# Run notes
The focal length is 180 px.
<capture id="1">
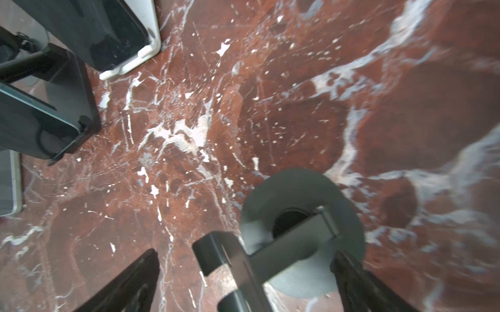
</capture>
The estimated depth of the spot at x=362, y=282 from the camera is 7 centimetres.
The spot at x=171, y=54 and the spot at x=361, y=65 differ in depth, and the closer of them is the spot at x=361, y=65.
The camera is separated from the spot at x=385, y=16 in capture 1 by 12 centimetres.
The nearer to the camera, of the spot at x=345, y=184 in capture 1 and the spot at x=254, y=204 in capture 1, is the spot at x=345, y=184 in capture 1.
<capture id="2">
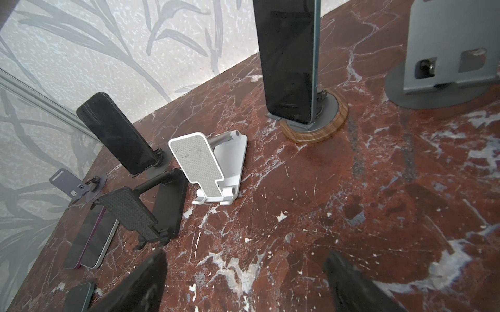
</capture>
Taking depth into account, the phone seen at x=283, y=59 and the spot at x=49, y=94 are 85 centimetres apart.
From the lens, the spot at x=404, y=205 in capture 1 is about 11 centimetres away.
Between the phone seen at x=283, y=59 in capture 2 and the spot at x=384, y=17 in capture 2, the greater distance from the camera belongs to the spot at x=384, y=17 in capture 2.
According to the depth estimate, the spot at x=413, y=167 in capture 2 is 17 centimetres from the camera.
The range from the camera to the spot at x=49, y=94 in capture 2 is 61 centimetres.
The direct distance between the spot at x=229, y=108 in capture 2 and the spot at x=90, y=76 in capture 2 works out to 51 centimetres.
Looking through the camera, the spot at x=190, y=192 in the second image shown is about 31 centimetres away.
